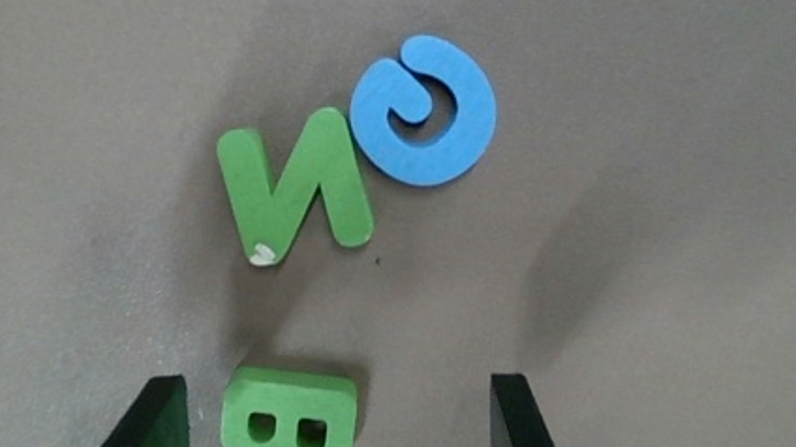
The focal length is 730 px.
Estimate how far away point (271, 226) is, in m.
0.165
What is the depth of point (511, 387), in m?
0.144
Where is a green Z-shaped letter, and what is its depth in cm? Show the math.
Location: (271, 211)
Edges: (231, 203), (359, 172)
Size in the image = sqrt((359 - 231)**2 + (203 - 172)**2) = 132 px
Physical size ~ 3.0 cm
Depth = focal length * physical size / size in the image = 730 * 3.0 / 132 = 16.6 cm
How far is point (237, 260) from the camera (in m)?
0.173
